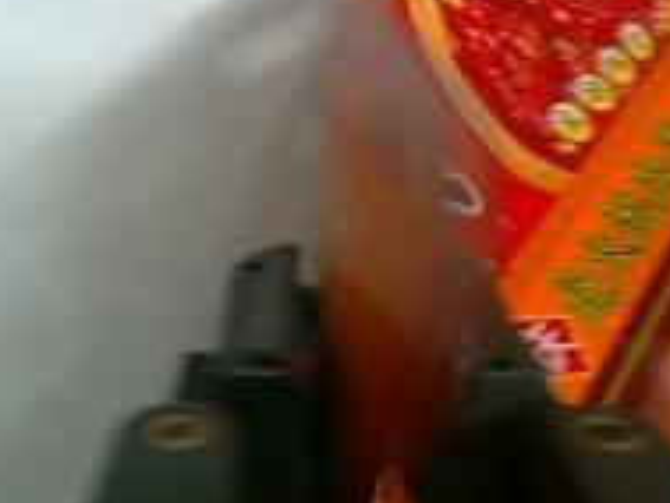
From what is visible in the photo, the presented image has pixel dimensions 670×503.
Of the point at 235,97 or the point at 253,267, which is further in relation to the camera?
the point at 235,97

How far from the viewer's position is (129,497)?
0.197 ft

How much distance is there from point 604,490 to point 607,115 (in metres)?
0.102

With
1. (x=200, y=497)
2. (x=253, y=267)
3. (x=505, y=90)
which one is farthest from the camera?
(x=505, y=90)

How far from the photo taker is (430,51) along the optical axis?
12.6cm

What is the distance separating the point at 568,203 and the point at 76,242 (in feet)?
0.269

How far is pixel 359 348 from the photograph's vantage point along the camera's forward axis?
0.089 metres

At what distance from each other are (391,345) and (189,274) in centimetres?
4.1

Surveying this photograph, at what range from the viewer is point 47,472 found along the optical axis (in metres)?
0.093

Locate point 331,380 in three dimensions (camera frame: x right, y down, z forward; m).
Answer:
(-0.001, 0.015, 0.089)

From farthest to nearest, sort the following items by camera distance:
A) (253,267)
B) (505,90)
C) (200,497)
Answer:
(505,90) → (253,267) → (200,497)

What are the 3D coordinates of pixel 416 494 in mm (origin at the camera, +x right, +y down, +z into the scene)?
(8, 25, 79)

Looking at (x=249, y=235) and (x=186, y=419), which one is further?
(x=249, y=235)

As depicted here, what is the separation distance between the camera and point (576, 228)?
0.133 m

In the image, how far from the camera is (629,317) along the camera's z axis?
0.124 metres

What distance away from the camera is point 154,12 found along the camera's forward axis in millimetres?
136

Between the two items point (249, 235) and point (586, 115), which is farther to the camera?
point (586, 115)

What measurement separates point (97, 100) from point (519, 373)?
0.081m

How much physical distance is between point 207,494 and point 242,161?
0.076 meters

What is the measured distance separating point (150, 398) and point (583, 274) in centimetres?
7.1

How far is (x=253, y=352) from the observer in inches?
3.15

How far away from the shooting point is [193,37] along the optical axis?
13.7 centimetres

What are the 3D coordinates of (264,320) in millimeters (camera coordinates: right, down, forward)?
(-8, 8, 85)
